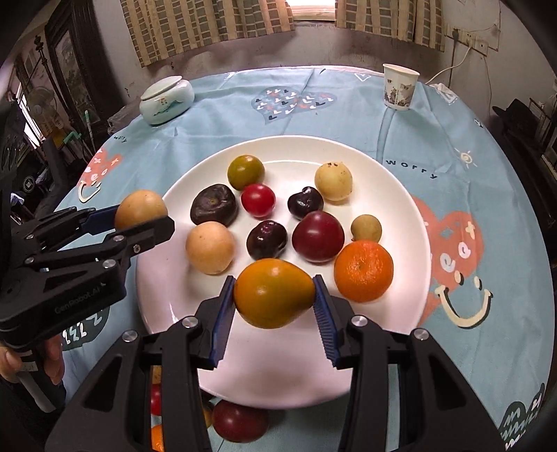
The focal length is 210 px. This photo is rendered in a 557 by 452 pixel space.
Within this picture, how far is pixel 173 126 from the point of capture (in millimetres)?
376

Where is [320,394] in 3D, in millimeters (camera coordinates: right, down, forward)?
(27, 102, 99)

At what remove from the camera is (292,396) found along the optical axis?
10.2cm

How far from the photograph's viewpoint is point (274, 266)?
0.10 m

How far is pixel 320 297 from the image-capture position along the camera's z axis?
96 millimetres

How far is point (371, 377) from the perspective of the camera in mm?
46

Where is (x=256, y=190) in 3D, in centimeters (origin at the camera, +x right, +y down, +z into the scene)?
(-1.8, -3.3, 19.3)

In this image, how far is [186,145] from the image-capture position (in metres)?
0.32

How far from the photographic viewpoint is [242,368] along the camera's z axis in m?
0.13

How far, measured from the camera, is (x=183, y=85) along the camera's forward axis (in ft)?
1.23

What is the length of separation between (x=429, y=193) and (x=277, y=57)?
100.6 centimetres

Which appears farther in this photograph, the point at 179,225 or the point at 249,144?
the point at 249,144

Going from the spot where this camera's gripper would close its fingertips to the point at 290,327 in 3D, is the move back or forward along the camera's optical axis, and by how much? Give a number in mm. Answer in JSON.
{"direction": "forward", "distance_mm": 22}

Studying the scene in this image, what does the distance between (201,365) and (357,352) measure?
54 mm

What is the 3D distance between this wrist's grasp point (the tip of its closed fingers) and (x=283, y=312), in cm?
3.3

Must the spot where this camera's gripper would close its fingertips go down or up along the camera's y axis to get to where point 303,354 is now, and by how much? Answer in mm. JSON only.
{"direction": "down", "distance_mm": 58}

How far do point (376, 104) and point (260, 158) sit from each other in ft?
0.89

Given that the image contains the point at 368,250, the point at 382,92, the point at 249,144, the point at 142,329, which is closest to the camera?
the point at 368,250

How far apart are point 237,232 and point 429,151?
286mm

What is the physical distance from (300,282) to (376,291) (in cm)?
6.8

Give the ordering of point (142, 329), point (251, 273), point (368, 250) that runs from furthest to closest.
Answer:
1. point (142, 329)
2. point (368, 250)
3. point (251, 273)

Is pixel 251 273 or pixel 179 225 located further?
pixel 179 225

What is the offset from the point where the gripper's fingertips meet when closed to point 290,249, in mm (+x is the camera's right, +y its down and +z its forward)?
(12, -17, 57)

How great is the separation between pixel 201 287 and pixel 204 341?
0.388ft

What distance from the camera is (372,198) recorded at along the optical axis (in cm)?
19.3

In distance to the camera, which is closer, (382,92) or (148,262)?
(148,262)

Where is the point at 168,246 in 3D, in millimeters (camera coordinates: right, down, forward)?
(-107, 19, 194)
